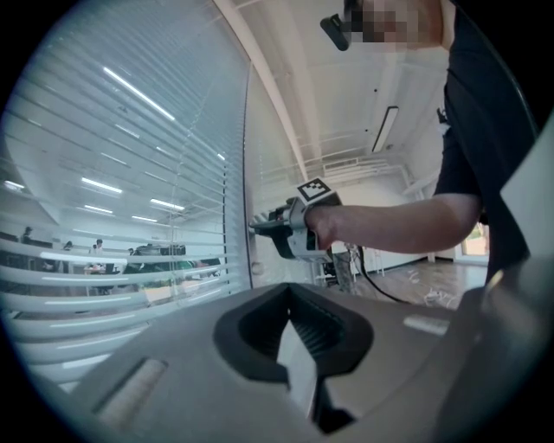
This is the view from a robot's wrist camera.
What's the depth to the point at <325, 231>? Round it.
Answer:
~0.20 m.
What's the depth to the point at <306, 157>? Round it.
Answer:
~3.10 m.
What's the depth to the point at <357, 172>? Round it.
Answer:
~2.79 m.
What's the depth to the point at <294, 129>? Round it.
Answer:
~2.33 m.
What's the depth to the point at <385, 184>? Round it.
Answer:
~2.77 m.
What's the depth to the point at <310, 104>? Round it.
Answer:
~1.79 m.
